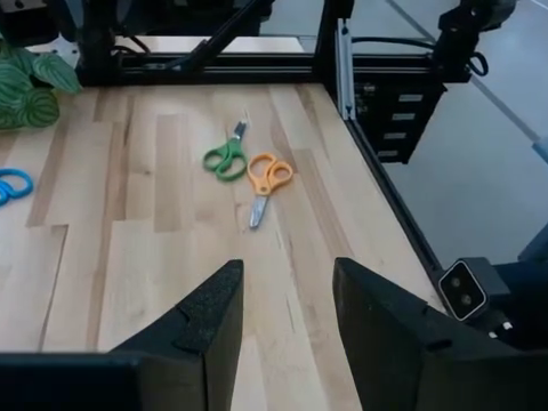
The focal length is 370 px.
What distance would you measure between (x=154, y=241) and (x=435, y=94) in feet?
1.900

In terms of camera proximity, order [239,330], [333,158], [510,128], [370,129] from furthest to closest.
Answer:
[510,128], [370,129], [333,158], [239,330]

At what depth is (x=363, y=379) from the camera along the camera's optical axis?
8.5cm

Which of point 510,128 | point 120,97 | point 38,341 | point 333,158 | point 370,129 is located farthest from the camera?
point 510,128

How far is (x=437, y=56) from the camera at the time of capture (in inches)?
26.98

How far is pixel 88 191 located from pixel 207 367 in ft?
1.330

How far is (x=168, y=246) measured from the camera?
37.1 centimetres

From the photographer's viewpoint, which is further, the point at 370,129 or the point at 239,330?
the point at 370,129

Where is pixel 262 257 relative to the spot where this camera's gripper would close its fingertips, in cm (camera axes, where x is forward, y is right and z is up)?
(26.6, -1.7, -3.3)

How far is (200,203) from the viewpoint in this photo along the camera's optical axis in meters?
0.416

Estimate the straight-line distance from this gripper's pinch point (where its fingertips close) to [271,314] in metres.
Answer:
0.237

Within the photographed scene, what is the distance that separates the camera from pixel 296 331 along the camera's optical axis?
12.80 inches

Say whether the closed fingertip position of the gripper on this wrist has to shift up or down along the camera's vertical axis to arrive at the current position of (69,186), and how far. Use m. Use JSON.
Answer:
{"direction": "up", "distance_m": 0.042}

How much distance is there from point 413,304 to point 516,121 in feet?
8.800

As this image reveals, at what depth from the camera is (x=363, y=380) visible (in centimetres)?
8.5

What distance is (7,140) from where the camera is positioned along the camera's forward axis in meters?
0.450

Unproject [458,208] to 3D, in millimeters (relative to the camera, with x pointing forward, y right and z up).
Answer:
(1683, 819, -13)

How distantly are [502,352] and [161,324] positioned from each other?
0.056 metres

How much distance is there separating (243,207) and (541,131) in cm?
242.3

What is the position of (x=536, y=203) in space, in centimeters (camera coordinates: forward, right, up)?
(177.1, 121.9, 0.8)

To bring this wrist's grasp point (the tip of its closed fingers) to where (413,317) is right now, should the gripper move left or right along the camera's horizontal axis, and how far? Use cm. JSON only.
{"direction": "right", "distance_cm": 2.2}

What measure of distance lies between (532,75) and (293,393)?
3.198 m

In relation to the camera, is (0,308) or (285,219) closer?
(0,308)

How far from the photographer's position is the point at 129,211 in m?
0.396

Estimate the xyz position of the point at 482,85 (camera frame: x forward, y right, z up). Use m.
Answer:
(2.647, 1.453, 0.842)

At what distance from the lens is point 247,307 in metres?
0.335

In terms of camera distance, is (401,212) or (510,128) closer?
(401,212)
